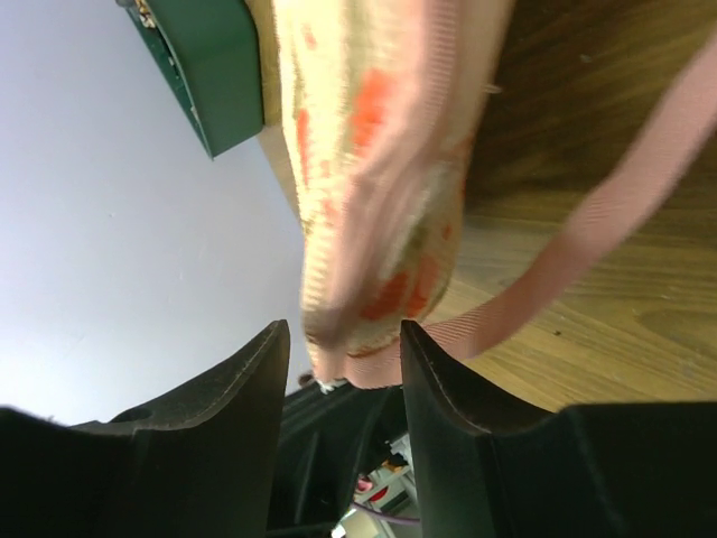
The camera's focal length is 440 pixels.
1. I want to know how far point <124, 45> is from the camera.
63.9 centimetres
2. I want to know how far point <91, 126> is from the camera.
64.1 centimetres
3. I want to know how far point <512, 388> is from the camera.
32.2 centimetres
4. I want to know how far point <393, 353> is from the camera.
17.0 centimetres
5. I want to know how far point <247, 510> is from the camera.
8.9 centimetres
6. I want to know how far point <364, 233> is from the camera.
14.0 centimetres
